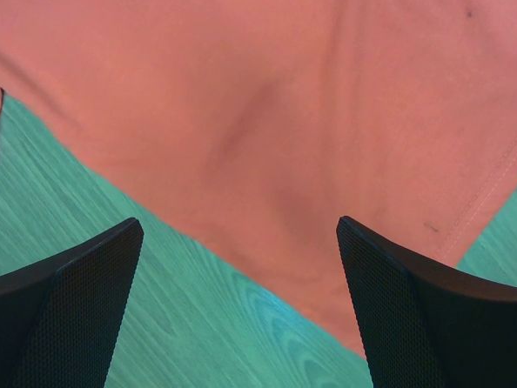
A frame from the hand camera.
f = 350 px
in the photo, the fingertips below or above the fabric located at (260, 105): Below.
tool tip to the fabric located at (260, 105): 4.8 inches.
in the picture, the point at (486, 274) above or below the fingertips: Below.
